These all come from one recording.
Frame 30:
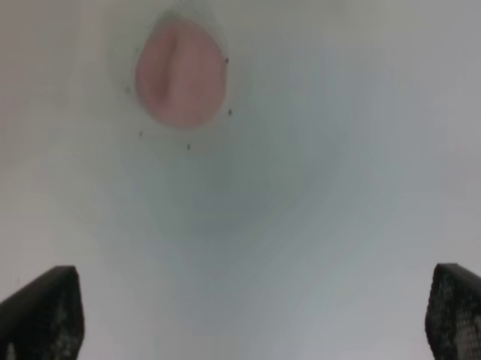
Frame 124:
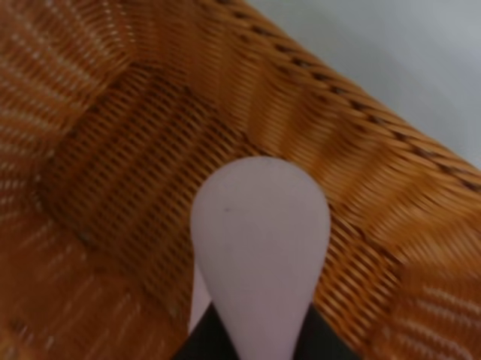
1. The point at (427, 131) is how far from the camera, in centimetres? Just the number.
28.8
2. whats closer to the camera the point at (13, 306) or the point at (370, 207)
point at (13, 306)
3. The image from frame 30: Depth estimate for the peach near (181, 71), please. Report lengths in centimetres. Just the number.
32.0
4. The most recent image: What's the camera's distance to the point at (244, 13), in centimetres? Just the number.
21.1
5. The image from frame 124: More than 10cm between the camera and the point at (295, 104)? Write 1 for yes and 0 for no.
1
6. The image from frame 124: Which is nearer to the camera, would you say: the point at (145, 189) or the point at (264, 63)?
point at (264, 63)
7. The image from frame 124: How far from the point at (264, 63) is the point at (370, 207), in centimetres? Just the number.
10.0
